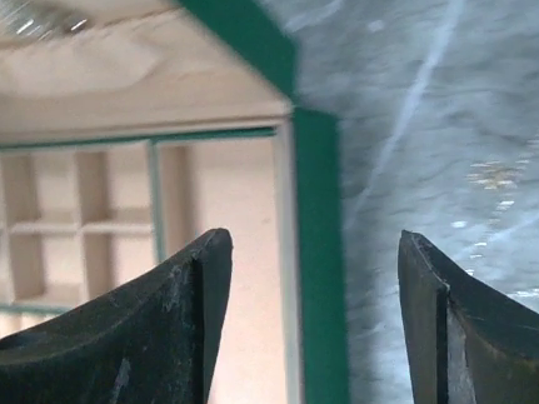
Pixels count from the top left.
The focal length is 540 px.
sideways offset of the box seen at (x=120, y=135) from fingertips = 0.10 m to the left
